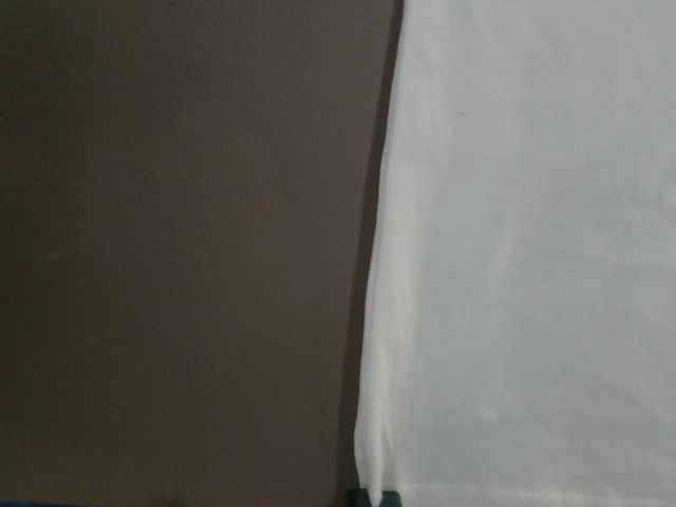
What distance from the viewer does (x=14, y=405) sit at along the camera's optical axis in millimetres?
145

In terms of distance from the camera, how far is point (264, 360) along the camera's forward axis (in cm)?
15.6

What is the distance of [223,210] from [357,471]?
3.70 inches

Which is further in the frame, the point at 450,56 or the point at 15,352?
the point at 450,56

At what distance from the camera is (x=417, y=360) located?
16.2cm

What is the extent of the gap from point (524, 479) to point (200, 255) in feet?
0.426

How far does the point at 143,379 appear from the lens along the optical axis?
151mm

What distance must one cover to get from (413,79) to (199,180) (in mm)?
80

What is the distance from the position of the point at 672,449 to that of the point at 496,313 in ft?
0.265

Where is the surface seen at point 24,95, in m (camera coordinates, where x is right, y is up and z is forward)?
(-0.097, 0.050, 0.152)

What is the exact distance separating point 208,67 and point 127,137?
0.035 m

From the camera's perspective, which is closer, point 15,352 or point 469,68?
point 15,352

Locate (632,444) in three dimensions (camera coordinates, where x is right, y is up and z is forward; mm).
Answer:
(102, -65, 170)

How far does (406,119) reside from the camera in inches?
6.60

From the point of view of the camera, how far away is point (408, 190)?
166mm

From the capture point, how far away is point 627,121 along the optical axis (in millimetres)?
179

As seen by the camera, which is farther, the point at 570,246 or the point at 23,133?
the point at 570,246

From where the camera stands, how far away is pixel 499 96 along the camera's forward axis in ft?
0.568

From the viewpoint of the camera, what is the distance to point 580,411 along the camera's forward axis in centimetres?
16.8

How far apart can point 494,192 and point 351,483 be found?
0.353ft

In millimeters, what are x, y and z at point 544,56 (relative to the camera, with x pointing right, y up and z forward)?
(74, 72, 177)
